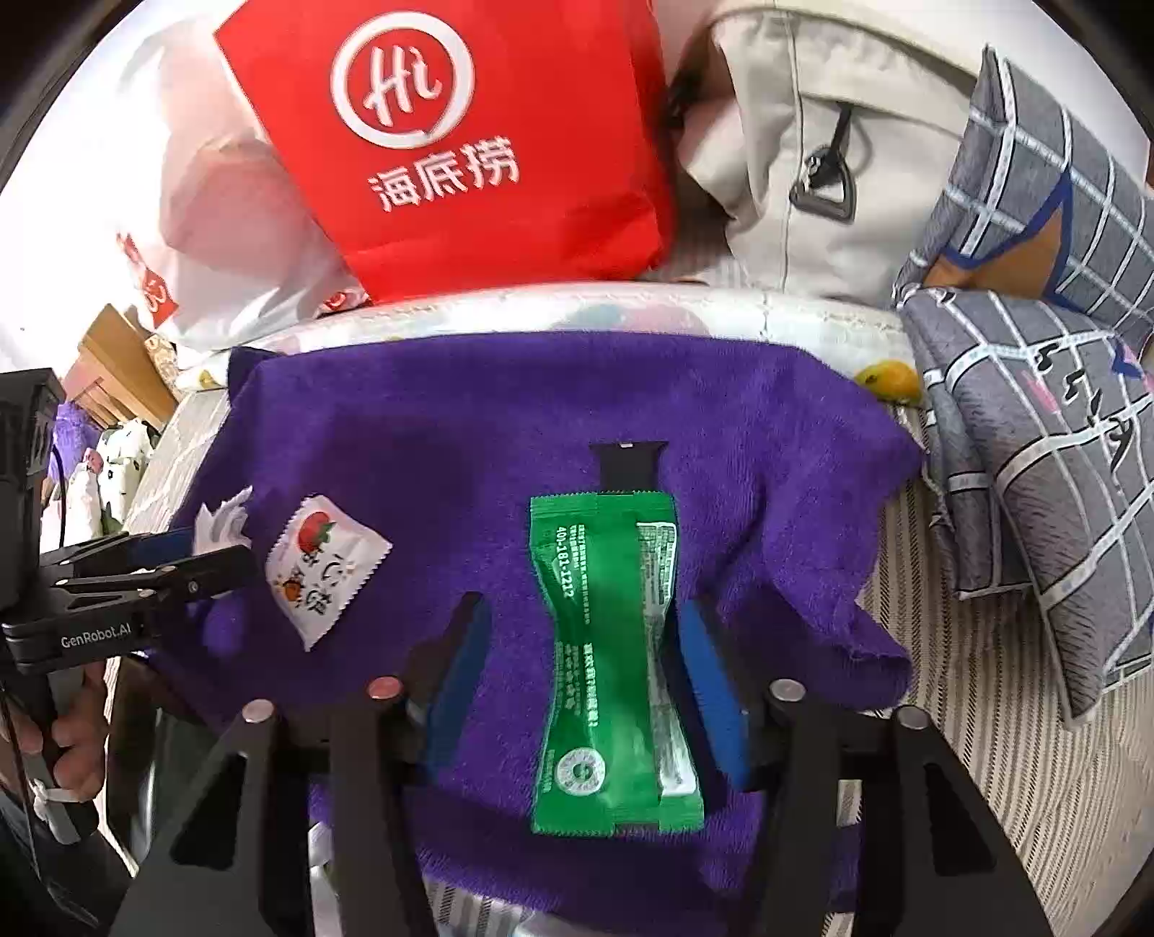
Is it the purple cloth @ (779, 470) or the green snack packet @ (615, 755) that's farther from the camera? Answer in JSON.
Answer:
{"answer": "purple cloth"}
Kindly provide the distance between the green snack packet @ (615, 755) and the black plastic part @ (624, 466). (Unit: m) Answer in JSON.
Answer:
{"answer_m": 0.111}
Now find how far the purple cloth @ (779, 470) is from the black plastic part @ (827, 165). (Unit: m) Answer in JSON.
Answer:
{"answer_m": 0.154}
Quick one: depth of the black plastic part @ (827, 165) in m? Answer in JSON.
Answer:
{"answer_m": 0.146}
